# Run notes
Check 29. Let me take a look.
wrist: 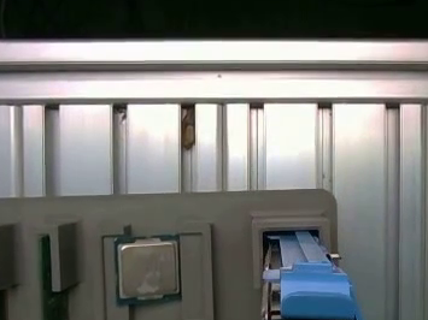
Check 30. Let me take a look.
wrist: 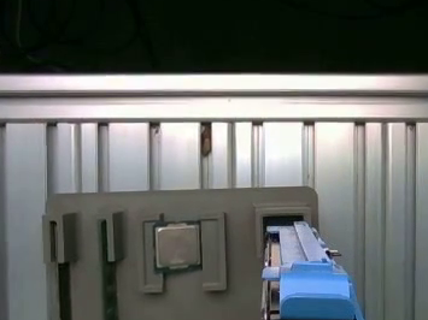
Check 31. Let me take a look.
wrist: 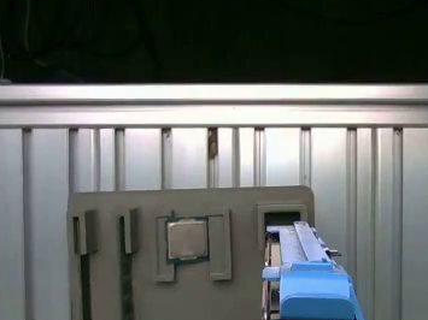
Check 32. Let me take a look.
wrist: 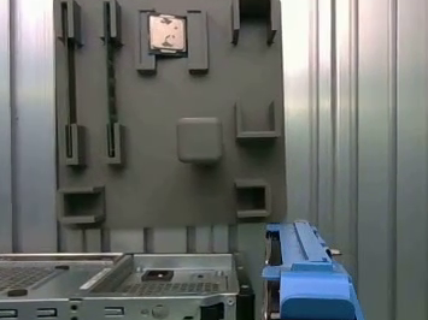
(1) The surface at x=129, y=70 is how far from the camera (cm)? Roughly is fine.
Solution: 46
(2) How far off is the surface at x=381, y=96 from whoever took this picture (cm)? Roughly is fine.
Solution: 46
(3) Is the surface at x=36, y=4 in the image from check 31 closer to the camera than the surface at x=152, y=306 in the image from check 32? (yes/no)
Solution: no
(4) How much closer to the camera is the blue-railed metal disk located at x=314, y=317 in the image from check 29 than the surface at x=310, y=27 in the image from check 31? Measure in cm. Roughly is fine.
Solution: 107
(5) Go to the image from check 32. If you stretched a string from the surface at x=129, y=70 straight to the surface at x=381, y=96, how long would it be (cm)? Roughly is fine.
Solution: 24
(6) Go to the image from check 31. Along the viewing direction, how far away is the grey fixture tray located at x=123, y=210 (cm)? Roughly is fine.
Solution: 39
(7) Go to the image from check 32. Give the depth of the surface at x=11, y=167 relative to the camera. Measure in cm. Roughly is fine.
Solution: 47
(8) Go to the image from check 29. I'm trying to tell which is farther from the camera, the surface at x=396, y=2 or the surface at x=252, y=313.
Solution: surface at x=396, y=2
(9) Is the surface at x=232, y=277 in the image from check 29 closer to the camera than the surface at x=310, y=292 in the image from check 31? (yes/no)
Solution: no
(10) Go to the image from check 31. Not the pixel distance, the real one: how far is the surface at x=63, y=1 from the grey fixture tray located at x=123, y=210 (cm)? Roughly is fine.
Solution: 103
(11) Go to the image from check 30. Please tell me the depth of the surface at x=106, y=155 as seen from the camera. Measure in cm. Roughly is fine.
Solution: 39
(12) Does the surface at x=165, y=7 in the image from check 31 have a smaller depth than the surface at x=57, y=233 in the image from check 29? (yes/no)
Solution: no
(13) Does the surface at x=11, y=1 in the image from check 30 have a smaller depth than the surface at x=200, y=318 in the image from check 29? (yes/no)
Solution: no
